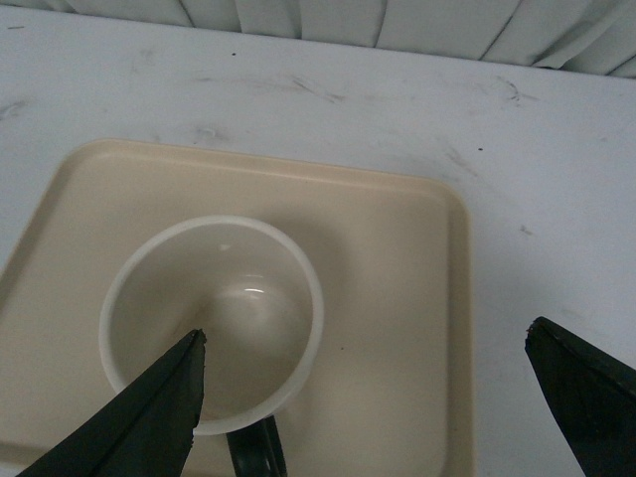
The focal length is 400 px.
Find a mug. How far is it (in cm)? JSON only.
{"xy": [231, 300], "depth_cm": 25.6}
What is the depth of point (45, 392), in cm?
23.1
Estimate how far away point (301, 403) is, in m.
0.231
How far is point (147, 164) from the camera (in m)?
0.303
